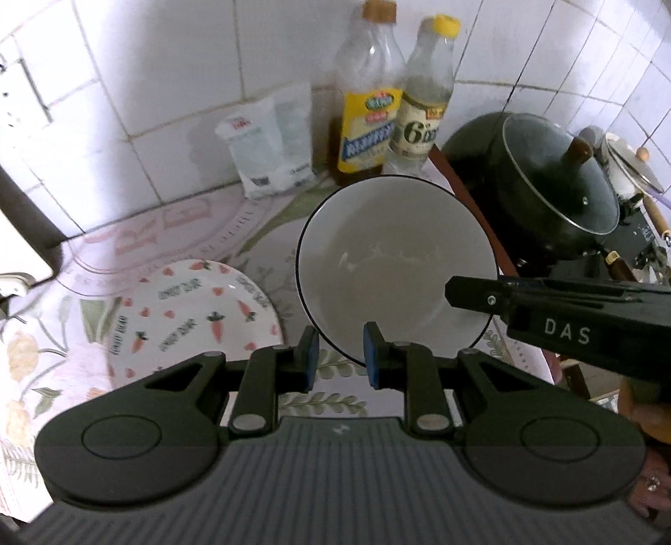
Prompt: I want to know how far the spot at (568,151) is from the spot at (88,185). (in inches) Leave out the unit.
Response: 27.0

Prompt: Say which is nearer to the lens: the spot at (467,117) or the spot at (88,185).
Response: spot at (88,185)

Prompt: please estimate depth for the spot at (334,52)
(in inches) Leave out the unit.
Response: 12.0

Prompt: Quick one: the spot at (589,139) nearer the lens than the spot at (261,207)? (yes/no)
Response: no

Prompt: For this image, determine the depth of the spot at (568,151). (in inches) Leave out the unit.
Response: 14.5

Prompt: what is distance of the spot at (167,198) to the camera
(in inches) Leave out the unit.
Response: 15.9

